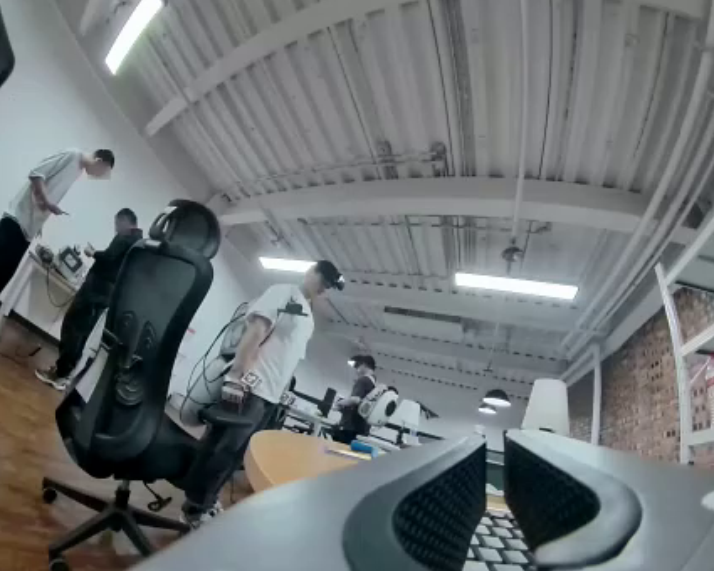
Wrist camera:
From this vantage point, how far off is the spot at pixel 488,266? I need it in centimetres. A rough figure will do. 288 cm
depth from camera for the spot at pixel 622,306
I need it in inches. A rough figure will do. 80 in
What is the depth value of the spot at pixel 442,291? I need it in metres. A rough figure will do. 3.72 m
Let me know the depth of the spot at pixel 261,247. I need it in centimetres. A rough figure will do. 455 cm
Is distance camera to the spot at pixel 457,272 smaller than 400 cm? Yes
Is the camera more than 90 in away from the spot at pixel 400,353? Yes
